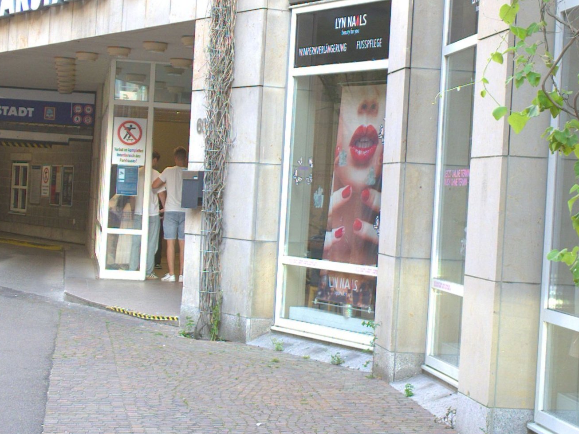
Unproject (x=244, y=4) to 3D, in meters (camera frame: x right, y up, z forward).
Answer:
(-0.45, 2.10, 15.05)

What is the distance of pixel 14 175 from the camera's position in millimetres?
36438

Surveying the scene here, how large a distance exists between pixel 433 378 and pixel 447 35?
2679 mm

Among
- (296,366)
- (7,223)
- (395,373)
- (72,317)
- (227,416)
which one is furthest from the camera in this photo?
(7,223)

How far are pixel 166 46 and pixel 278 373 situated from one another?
273 inches

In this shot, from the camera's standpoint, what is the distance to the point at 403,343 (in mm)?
11986

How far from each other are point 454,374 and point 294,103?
425 cm

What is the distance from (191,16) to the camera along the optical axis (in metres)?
16.3

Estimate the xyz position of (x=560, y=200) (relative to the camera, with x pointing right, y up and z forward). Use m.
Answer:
(1.58, 0.10, 8.93)

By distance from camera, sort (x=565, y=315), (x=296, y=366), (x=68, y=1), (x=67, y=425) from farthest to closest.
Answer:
(x=68, y=1)
(x=296, y=366)
(x=67, y=425)
(x=565, y=315)

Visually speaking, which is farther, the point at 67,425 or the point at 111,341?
the point at 111,341

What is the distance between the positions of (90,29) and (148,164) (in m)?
3.05

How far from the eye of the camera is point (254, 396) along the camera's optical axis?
11254mm

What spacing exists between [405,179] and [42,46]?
9.50 metres

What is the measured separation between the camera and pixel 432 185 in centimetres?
1201

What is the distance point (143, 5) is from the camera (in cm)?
1735

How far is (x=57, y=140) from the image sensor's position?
1146 inches

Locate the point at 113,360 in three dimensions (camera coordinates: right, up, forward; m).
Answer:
(-1.52, -1.23, 13.11)

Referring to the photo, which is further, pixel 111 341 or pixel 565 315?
pixel 111 341

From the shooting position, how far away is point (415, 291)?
1200cm

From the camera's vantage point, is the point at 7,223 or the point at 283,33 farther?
the point at 7,223

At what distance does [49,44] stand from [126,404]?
1066cm

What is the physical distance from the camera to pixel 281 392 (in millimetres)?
11400
